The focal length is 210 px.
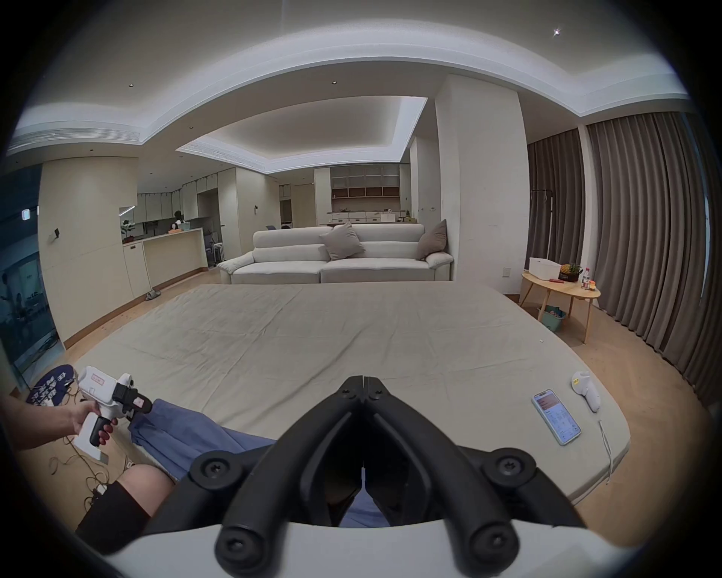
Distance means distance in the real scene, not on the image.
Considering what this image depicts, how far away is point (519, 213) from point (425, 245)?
1063 millimetres

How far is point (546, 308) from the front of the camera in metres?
1.466

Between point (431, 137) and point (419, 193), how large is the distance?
3.705ft

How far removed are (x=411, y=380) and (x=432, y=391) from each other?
58 millimetres

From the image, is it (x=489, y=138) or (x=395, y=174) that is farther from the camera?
(x=395, y=174)

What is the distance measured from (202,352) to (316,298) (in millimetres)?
575

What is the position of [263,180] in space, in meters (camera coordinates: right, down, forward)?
(-2.932, -3.280, 5.472)

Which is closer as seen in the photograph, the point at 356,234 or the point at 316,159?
the point at 356,234

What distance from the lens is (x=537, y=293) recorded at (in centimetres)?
178.5

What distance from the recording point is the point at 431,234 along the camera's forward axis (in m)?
2.140

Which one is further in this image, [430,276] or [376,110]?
[376,110]

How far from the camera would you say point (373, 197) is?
18.340 ft

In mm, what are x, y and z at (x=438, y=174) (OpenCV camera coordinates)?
(1413, -2084, 3352)

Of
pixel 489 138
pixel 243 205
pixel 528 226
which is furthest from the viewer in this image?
pixel 243 205

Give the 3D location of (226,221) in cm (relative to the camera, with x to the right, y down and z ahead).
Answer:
(-339.4, -170.2, 455.3)

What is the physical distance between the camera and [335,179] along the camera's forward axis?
5.505m

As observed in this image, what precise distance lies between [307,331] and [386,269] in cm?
147.0

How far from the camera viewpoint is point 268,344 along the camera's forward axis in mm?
622

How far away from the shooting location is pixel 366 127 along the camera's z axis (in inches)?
133.46

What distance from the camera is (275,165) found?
5.225m

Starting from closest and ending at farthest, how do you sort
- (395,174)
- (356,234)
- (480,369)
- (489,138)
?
(480,369) → (489,138) → (356,234) → (395,174)

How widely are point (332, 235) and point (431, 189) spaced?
2.217m

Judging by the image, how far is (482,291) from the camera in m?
1.010
